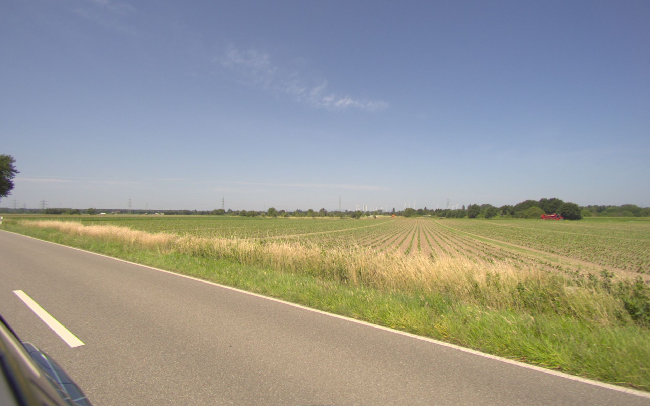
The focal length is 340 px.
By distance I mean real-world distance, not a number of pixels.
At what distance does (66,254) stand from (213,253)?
18.3 feet

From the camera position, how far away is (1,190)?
58.2m

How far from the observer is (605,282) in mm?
9818

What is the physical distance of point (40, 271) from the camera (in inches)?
333

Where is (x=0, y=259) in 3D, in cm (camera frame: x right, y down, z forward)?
(-1002, 175, 1059)

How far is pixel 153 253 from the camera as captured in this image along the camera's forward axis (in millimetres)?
11879

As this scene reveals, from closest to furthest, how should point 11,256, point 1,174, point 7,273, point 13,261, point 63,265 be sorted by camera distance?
point 7,273, point 63,265, point 13,261, point 11,256, point 1,174

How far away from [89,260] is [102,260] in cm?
44

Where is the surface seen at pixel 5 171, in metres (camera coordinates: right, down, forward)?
(-54.96, -5.14, 59.00)

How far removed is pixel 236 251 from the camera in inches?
420

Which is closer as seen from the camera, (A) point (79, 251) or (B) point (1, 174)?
(A) point (79, 251)

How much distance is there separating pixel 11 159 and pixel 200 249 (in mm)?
75007

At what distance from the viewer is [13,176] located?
62254mm

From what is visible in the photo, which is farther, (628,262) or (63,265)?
(628,262)

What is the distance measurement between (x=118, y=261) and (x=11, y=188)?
238ft

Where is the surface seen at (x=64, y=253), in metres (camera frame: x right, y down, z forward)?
(-9.35, 1.84, 12.38)

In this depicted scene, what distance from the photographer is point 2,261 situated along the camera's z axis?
10.2 metres

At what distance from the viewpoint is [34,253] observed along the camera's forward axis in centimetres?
1251

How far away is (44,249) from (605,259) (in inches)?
1070

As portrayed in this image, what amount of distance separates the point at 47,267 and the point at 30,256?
3.28 meters

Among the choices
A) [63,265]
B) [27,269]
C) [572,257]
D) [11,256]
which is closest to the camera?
[27,269]

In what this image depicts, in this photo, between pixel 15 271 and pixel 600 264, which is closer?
pixel 15 271

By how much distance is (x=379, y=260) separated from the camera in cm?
1447
